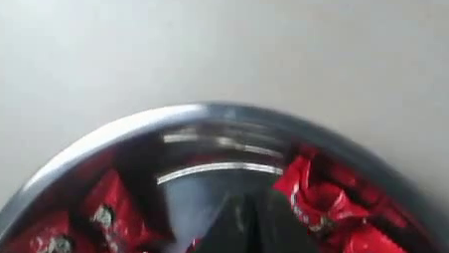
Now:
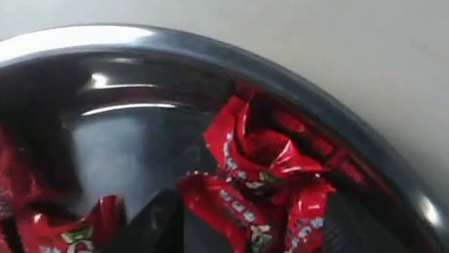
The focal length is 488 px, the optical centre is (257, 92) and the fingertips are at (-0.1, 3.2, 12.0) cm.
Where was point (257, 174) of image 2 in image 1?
[318, 219]
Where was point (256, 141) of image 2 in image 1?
[317, 192]
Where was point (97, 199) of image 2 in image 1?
[189, 242]
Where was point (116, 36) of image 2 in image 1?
[207, 112]
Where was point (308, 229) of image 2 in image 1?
out of view
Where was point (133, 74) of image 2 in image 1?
[219, 141]
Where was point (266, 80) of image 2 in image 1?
[323, 142]
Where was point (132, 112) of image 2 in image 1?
[215, 172]
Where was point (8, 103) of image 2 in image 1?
[122, 165]
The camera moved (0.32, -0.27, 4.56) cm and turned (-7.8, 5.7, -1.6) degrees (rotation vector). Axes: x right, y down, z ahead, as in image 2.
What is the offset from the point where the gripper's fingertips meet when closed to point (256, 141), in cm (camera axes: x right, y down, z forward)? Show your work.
Same point in image 1: (317, 192)
Lens distortion: small, but the shift is too small to rely on once the turn is undone
Depth by eye ~ 15.5 cm
Right of the camera = (x - centre x) * depth / focal length = (256 - 257) * 15.5 / 488 = 0.0 cm
Down from the camera = (y - centre y) * depth / focal length = (141 - 92) * 15.5 / 488 = 1.6 cm
From the fingertips = (right, down, depth) - fingertips = (0.0, 1.6, 15.5) - (-0.1, 3.2, 12.0) = (0.1, -1.6, 3.5) cm
Would the fingertips close on that exact spot? no
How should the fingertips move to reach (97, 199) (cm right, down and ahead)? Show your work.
Same point in image 1: (189, 242)
Lens distortion: small
Corrected for the turn = (189, 242) rotated by (7.8, -5.7, 1.6) degrees = (138, 171)
Shift in x = 138 - 97 = 41 px
Pixels from centre = 138 - 257 = -119 px
Depth = (focal length * move right - pixels from centre * move ahead) / shift = (488 * 0.32 - (-119) * 4.56) / 41 = (156.16 - (-542.64)) / 41 = 698.8 / 41 = 17.0 cm
Right of the camera = (x - centre x) * depth / focal length = (97 - 257) * 17.0 / 488 = -5.6 cm
Down from the camera = (y - centre y) * depth / focal length = (199 - 92) * 17.0 / 488 = 3.7 cm
From the fingertips = (right, down, depth) - fingertips = (-5.6, 3.7, 17.0) - (-0.1, 3.2, 12.0) = (-5.5, 0.5, 5.0) cm
Would the fingertips close on that exact spot? no
